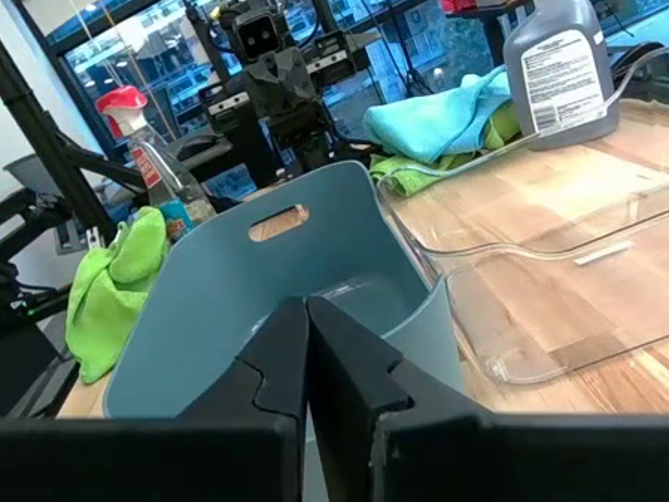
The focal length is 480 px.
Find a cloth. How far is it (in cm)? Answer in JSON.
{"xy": [116, 270], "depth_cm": 60.2}
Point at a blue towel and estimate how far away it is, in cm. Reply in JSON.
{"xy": [428, 127], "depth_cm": 62.1}
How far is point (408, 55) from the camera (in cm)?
354.4
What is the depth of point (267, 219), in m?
0.48
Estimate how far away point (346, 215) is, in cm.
44.1
